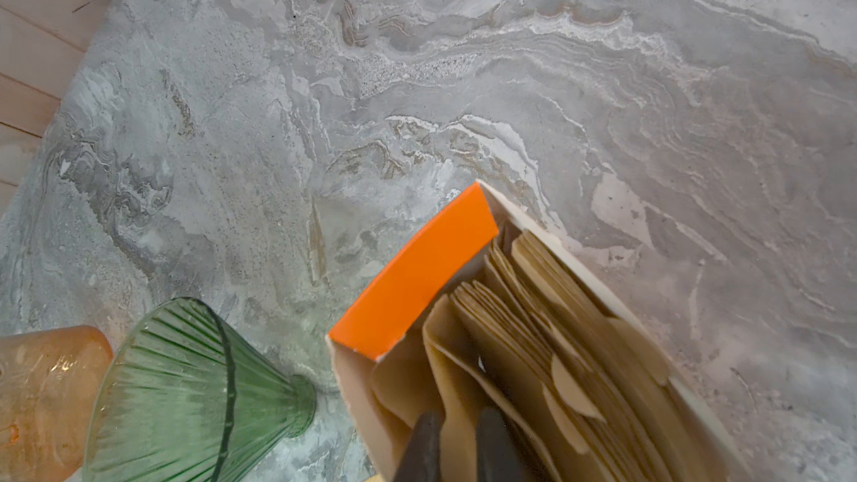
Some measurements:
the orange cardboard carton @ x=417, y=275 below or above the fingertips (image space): Above
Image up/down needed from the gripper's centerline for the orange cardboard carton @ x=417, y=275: Up
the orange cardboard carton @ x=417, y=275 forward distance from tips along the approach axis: 27 millimeters
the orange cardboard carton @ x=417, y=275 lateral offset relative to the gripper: 9 millimeters to the left
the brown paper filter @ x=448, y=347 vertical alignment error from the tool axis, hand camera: 5 millimeters up
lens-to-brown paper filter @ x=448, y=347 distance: 109 millimeters
